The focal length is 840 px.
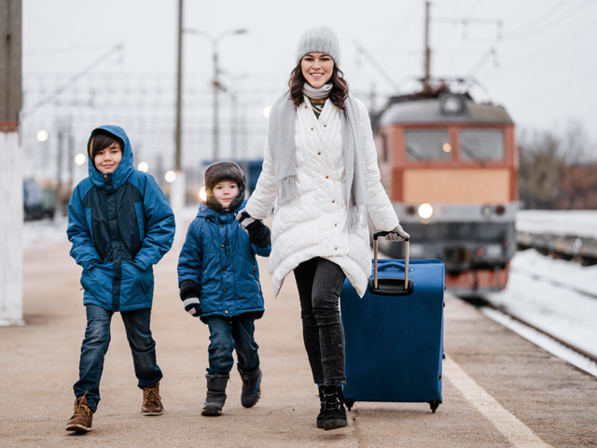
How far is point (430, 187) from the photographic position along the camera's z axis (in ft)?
41.6

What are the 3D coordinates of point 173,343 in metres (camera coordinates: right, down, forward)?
(-1.10, 1.05, 7.47)

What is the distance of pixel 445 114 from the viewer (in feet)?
42.6

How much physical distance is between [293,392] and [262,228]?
1334mm

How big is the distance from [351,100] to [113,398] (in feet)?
7.97

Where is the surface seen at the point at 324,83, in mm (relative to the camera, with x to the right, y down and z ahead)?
(133, -725, 4360)

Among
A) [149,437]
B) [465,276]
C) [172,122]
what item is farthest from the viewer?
[172,122]

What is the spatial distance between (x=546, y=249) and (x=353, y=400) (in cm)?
1846

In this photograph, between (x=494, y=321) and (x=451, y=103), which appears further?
(x=451, y=103)

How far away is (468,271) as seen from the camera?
12268 mm

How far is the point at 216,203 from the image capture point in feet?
15.8

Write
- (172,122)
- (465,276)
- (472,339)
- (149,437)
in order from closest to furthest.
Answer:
(149,437)
(472,339)
(465,276)
(172,122)

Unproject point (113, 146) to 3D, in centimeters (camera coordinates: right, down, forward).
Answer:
(-100, -42, 456)

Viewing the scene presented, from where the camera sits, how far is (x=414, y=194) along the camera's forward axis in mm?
12643

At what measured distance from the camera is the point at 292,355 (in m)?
6.89

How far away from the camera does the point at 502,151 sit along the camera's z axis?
12.9 metres

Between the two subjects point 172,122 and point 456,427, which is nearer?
point 456,427

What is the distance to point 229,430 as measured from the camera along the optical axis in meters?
4.30

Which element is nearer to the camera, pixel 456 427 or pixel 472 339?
pixel 456 427

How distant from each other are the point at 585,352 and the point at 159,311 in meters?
4.59

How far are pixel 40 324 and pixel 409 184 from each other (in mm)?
6270

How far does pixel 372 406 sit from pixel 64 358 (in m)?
2.76

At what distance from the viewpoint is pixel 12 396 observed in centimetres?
523
